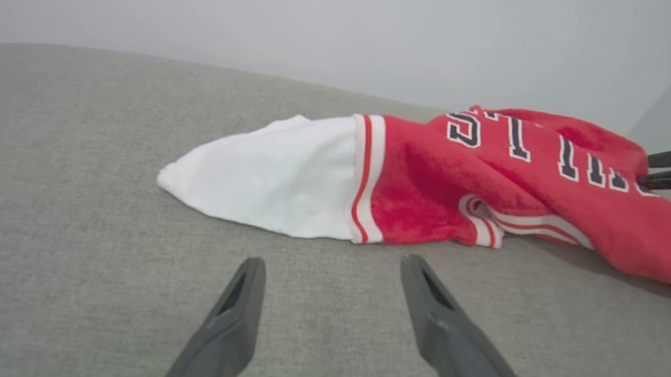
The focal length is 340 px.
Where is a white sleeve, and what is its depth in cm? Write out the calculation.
Pixel: (266, 175)
Edge pixels: (159, 172), (358, 178)
Size in the image = sqrt((358 - 159)^2 + (178 - 172)^2) = 199 px
Real size ≈ 12.1 cm
Depth = focal length * real size / size in the image = 340 * 12.1 / 199 = 20.7 cm
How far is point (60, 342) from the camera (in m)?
0.15
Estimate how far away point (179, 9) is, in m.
0.44
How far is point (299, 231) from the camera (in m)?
0.20
